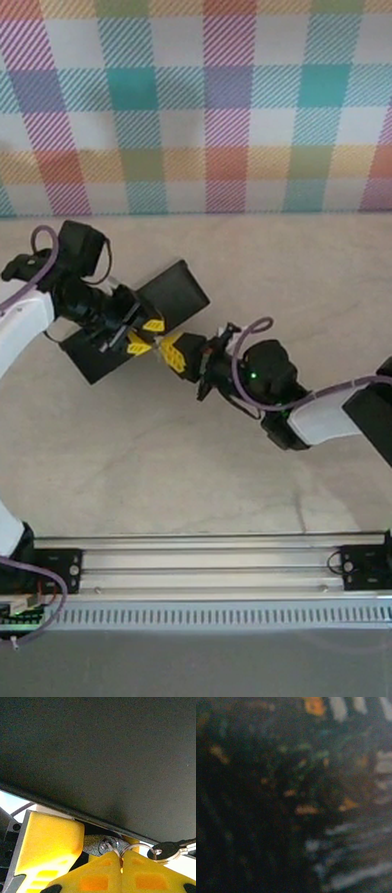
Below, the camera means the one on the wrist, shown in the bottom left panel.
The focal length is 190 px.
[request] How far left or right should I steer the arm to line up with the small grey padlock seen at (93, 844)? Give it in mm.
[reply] 15 millimetres to the left
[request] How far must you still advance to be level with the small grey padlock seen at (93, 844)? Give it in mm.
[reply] Approx. 16 millimetres
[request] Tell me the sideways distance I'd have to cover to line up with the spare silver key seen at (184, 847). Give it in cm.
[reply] 3.2 centimetres to the right
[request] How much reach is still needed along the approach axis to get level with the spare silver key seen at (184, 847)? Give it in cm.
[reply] Approx. 0.7 centimetres
